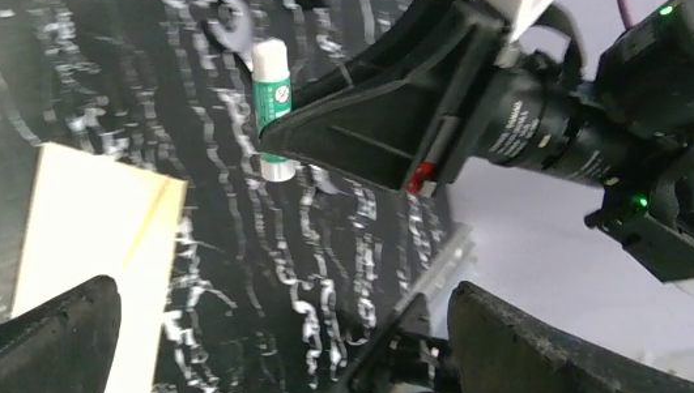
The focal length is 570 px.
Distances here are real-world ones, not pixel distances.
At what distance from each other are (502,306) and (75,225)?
0.300 metres

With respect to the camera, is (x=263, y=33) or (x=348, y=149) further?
(x=263, y=33)

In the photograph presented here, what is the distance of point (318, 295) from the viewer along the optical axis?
1.875ft

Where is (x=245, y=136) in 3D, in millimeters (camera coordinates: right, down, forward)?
(-87, -51, 475)

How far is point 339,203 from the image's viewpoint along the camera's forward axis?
60.2 cm

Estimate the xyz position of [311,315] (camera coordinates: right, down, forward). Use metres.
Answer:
(-0.036, 0.119, 0.563)

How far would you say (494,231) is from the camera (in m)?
0.902

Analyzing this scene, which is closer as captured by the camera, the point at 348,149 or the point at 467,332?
the point at 467,332

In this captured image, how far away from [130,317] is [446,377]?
1.277 feet

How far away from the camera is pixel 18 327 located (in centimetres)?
9.6

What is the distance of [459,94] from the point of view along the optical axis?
27.7 centimetres

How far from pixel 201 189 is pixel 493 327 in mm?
349

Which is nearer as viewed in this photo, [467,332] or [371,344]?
[467,332]

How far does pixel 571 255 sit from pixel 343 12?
19.84 inches

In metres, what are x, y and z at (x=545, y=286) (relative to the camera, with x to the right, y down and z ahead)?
(0.304, 0.140, 0.900)

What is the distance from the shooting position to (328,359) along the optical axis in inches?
23.20

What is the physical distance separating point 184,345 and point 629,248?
12.08 inches

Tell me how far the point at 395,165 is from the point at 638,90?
11.8 cm

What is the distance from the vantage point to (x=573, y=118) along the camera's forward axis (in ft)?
1.003

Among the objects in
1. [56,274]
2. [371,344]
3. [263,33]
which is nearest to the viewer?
[56,274]

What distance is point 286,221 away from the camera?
1.728ft

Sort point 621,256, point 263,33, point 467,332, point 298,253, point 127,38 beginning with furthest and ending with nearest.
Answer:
point 621,256 → point 298,253 → point 263,33 → point 127,38 → point 467,332

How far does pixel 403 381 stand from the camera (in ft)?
2.238
